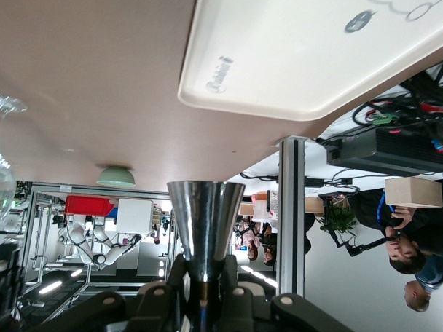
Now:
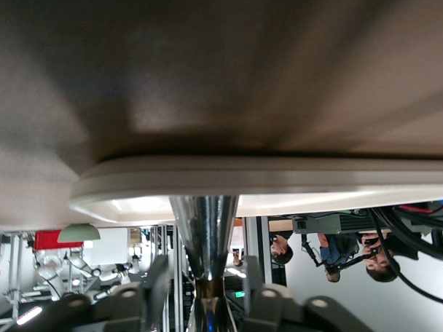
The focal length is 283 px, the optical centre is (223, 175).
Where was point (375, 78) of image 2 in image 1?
out of view
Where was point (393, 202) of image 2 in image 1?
[442, 39]
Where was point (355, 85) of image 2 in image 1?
out of view
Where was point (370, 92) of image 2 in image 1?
out of view
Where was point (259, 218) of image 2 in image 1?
[296, 142]
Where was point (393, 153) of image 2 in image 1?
out of view
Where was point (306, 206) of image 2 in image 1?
[351, 92]
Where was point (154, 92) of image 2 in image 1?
out of view
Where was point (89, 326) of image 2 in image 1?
on the gripper
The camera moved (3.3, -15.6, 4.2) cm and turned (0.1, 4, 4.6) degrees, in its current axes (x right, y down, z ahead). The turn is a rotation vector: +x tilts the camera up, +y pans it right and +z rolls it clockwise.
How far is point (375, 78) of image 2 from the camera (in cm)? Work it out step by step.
In image 1: out of view, so can't triangulate
Estimated depth ≈ 5.2 cm
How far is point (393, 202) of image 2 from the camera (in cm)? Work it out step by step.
In image 1: (442, 39)
Lens distortion: small
With the camera's turn undone = (442, 39) rotated by (-0.1, -4, -4.6) degrees = (401, 31)
Shift in y = 31 - 202 = -171 px
Pixels from centre = 31 - 175 = -144 px
Depth = (focal length × move down - pixels from centre × move ahead) / shift = (283 × (-15.6) - (-144) × 4.2) / (-171) = (-4414.8 - (-604.8)) / (-171) = -3810 / (-171) = 22.3 cm
